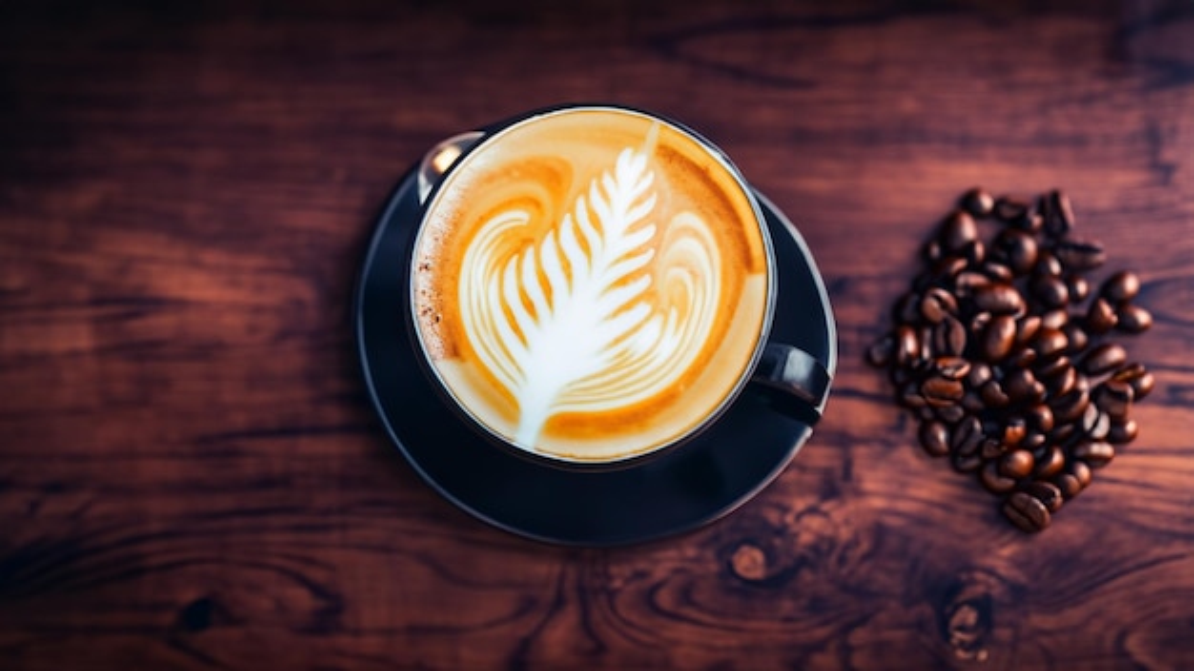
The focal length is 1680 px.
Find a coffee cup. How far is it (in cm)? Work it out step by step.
Pixel: (596, 284)
Edges: (420, 204), (824, 395)
Apparent size = √((824 - 420)² + (395 - 204)²) = 447 px
Actual size ≈ 12.1 cm
Depth = focal length · actual size / apparent size = 1680 · 12.1 / 447 = 45.5 cm
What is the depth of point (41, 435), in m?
0.518
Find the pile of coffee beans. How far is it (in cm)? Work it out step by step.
Pixel: (1017, 353)
Edges: (987, 193), (1048, 525)
Apparent size = √((1048 - 987)² + (525 - 193)²) = 338 px
Actual size ≈ 10.4 cm
Depth = focal length · actual size / apparent size = 1680 · 10.4 / 338 = 51.7 cm
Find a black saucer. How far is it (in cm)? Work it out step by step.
Pixel: (559, 490)
Edges: (369, 391), (803, 441)
Apparent size = √((803 - 369)² + (441 - 391)²) = 437 px
Actual size ≈ 12.8 cm
Depth = focal length · actual size / apparent size = 1680 · 12.8 / 437 = 49.2 cm
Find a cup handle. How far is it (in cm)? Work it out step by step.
Pixel: (794, 380)
Edges: (765, 347), (821, 410)
Apparent size = √((821 - 765)² + (410 - 347)²) = 84 px
Actual size ≈ 2.3 cm
Depth = focal length · actual size / apparent size = 1680 · 2.3 / 84 = 46.0 cm
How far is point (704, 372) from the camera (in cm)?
45.2
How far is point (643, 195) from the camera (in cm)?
45.6
